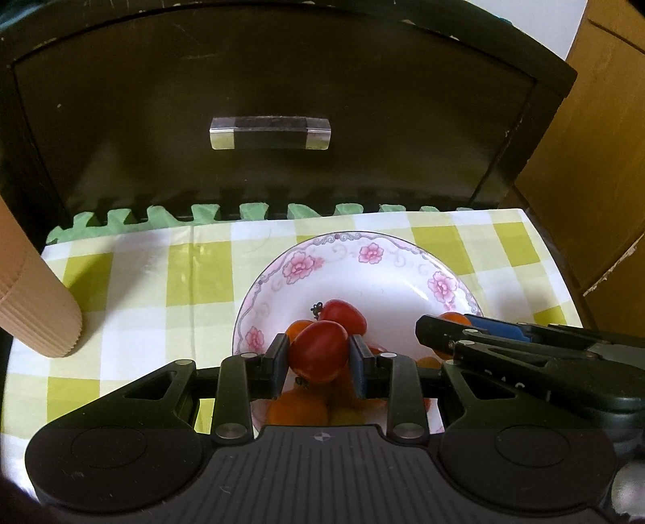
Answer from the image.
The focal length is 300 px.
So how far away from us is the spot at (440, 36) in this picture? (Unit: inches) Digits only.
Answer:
6.2
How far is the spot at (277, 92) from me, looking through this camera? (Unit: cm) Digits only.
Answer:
19.0
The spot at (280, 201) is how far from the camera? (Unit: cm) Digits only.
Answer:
28.2
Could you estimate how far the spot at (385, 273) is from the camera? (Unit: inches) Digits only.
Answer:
9.5
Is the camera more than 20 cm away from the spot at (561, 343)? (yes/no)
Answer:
No
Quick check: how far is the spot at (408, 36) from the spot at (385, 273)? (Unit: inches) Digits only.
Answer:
7.4
